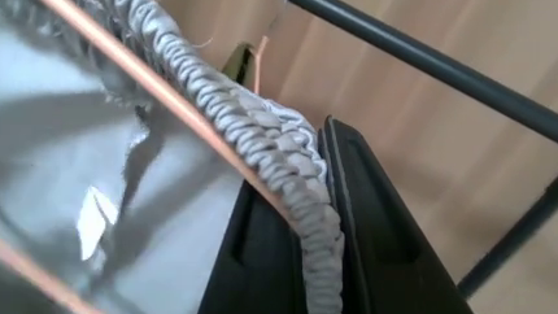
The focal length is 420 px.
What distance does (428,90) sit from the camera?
1.978 ft

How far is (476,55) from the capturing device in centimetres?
55.6

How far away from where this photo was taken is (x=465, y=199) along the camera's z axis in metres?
0.690

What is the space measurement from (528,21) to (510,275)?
462 millimetres

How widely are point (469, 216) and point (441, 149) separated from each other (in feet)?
0.466

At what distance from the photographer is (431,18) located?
0.547m

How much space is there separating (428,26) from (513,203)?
32.5cm

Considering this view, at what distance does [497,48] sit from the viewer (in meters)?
0.543

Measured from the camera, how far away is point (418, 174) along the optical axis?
2.244ft

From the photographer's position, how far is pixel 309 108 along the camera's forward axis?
674 mm

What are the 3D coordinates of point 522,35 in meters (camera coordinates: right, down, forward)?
(0.305, -0.152, 0.526)

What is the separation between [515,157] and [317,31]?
348 mm

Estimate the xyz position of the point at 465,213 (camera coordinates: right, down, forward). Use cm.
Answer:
(30.9, 9.3, 70.5)

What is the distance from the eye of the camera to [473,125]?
2.001ft

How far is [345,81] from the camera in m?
0.627

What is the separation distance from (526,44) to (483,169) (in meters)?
0.200

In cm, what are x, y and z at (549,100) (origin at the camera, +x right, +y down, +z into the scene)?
(36.3, -7.6, 56.5)
